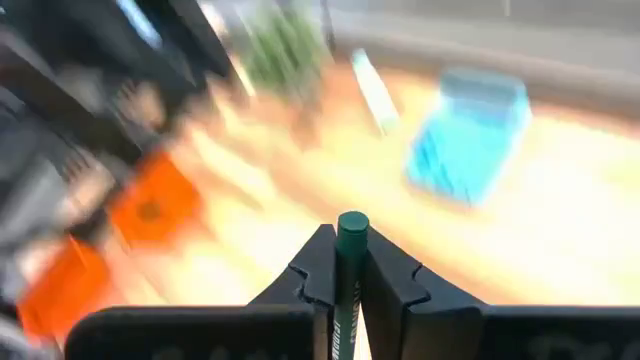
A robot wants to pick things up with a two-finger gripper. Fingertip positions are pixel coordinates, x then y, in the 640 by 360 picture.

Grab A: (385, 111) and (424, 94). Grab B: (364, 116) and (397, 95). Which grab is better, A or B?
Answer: B

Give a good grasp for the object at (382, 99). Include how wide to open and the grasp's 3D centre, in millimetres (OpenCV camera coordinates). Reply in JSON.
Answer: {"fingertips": [[366, 112], [396, 98]], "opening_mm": 51, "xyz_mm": [101, -124, 520]}

